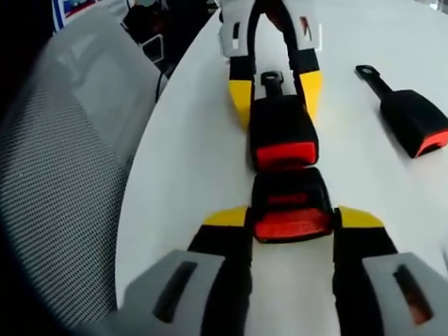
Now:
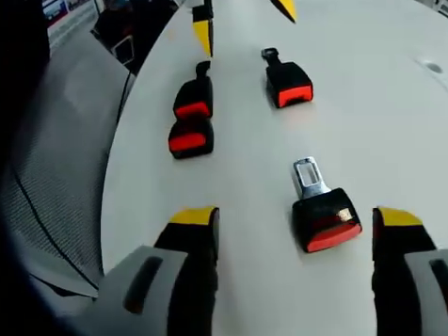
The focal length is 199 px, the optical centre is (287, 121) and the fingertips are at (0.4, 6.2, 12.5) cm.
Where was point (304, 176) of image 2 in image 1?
out of view
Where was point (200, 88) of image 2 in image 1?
[284, 111]
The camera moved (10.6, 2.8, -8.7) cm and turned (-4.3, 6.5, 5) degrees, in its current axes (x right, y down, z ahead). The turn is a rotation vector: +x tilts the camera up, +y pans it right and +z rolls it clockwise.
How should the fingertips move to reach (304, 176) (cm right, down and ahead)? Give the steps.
In image 1: out of view, so can't triangulate
Depth by eye ≈ 18.3 cm
Right of the camera = (x − centre x) × depth / focal length = (304 − 287) × 18.3 / 199 = 1.6 cm
Down from the camera = (y − centre y) × depth / focal length = (176 − 121) × 18.3 / 199 = 5.1 cm
From the fingertips = (right, down, depth) − fingertips = (1.6, 5.1, 18.3) − (0.4, 6.2, 12.5) = (1.2, -1.1, 5.8) cm
Would the fingertips close on that exact spot? no
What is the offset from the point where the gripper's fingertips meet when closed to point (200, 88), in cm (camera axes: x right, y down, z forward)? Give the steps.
In image 1: (284, 111)
Lens distortion: too large to triangulate
Depth by eye ≈ 24.7 cm
Right of the camera ≈ -11.8 cm
Down from the camera ≈ -4.4 cm
From the fingertips = (right, down, depth) − fingertips = (-11.8, -4.4, 24.7) − (0.4, 6.2, 12.5) = (-12.2, -10.6, 12.2) cm
Would the fingertips close on that exact spot? no
